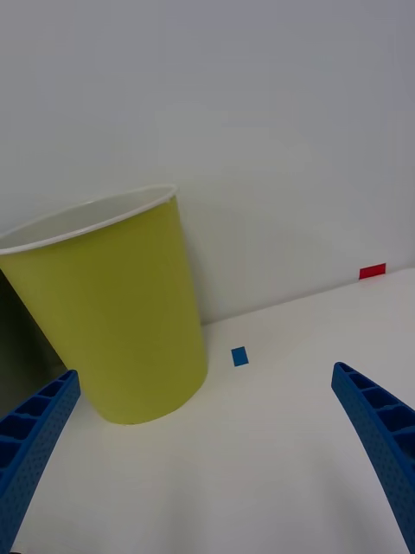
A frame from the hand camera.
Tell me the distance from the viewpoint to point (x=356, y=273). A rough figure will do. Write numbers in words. twenty-two inches
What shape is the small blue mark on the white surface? Roughly square
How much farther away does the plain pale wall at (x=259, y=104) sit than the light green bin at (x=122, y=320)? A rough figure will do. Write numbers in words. four inches
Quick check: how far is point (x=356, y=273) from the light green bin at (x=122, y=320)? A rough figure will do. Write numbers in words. sixteen inches
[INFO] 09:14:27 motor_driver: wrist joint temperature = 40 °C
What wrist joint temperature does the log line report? The log line reports a wrist joint temperature of 40 °C.
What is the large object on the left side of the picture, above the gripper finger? A yellow-green cup
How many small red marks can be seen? One
